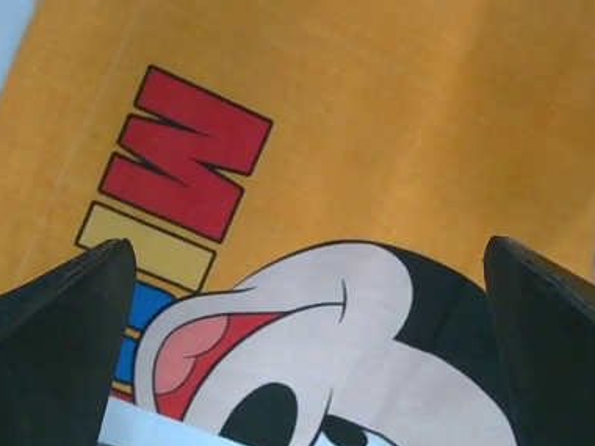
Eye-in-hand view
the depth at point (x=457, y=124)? It's 0.353 m away.
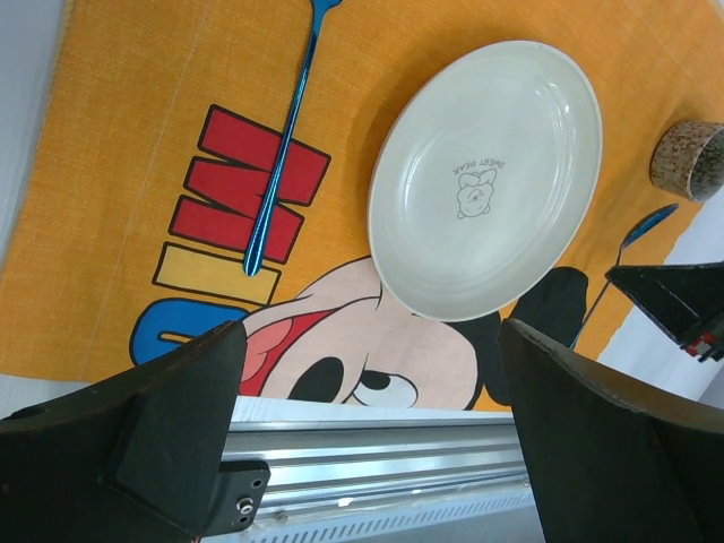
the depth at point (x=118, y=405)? It's 0.077 m away.
